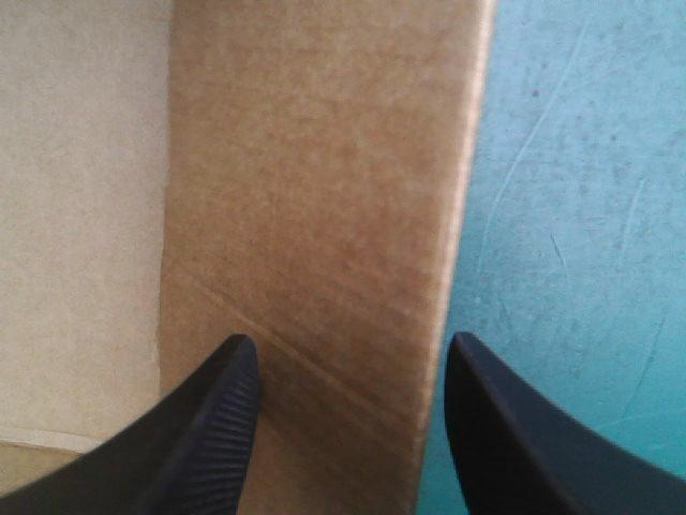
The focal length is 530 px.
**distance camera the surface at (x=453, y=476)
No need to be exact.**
21 cm.

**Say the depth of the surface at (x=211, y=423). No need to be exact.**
9 cm.

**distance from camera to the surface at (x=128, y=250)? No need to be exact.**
20 cm.

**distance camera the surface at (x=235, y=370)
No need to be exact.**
10 cm.

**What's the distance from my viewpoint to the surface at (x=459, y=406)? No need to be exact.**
11 cm.

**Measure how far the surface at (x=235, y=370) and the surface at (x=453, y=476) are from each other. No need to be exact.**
15 cm.

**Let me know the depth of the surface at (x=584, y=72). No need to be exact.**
18 cm.

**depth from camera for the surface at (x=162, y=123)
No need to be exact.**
19 cm.

